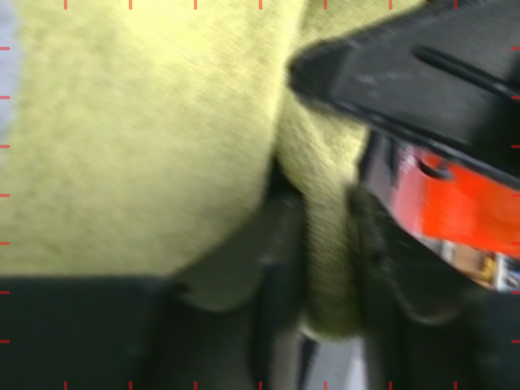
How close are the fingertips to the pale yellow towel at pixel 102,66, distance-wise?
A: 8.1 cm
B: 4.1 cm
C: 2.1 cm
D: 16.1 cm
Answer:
A
